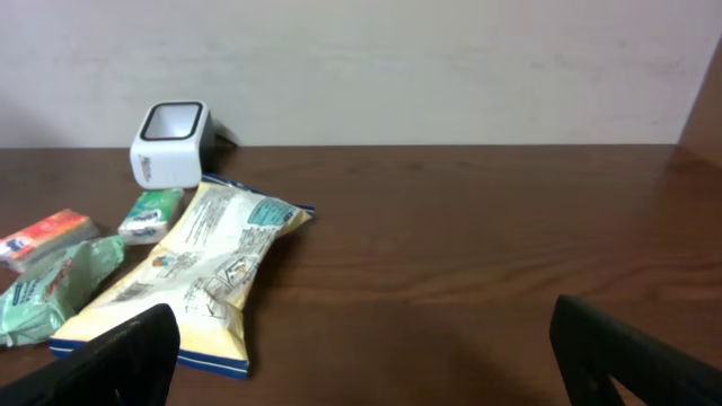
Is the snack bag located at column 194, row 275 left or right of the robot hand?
left

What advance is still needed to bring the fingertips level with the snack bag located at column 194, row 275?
0.164 m

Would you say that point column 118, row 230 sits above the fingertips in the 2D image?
yes

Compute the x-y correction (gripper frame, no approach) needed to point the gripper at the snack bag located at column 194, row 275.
left: 0.129 m / down: 0.101 m

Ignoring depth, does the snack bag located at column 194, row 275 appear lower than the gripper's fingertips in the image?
no

